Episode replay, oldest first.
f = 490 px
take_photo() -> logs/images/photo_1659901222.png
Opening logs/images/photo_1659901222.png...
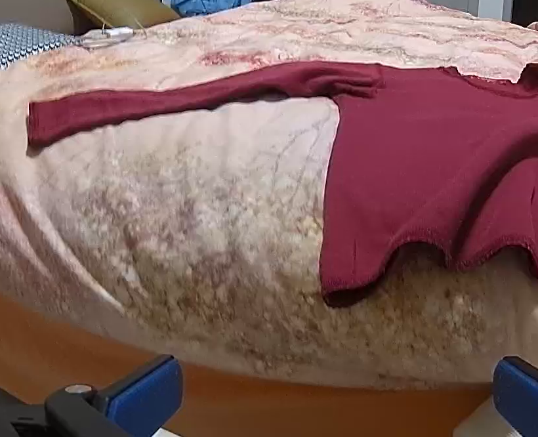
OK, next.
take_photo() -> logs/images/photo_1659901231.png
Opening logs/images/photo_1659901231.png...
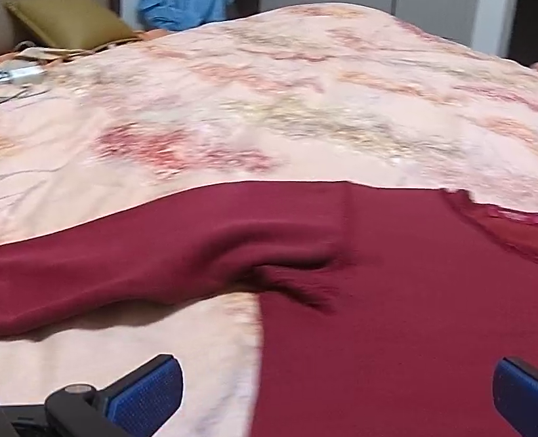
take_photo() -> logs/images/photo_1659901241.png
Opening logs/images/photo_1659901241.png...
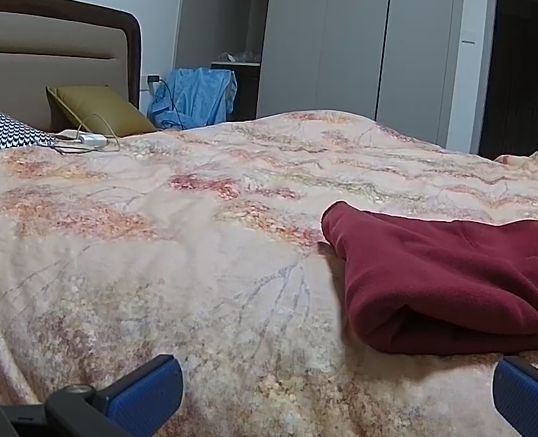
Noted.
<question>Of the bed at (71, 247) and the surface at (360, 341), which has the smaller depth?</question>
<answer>The surface at (360, 341).</answer>
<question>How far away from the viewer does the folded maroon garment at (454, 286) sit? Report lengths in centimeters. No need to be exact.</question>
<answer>33 cm.</answer>
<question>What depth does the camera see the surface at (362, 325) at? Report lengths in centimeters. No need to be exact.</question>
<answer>32 cm.</answer>
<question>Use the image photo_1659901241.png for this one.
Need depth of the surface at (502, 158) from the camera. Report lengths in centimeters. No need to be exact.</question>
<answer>175 cm.</answer>
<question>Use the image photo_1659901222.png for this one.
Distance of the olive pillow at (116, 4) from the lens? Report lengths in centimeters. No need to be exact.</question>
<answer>166 cm.</answer>
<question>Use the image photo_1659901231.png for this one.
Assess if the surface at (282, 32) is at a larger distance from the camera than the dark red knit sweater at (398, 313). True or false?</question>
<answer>True.</answer>
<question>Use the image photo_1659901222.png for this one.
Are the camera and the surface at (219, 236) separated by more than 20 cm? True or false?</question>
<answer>True.</answer>
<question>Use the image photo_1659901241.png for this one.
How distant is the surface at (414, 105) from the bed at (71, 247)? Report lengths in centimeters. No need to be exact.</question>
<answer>279 cm.</answer>
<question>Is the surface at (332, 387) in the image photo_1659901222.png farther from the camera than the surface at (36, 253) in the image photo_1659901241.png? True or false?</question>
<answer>False.</answer>
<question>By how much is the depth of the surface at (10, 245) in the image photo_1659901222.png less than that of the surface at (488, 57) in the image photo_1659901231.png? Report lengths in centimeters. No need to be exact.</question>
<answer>90 cm.</answer>
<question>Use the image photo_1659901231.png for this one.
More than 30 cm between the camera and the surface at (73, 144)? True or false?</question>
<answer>True.</answer>
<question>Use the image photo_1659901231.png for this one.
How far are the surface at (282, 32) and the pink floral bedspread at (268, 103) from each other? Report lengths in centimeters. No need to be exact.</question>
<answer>73 cm.</answer>
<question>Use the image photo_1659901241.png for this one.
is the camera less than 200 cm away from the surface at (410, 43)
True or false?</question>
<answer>False.</answer>
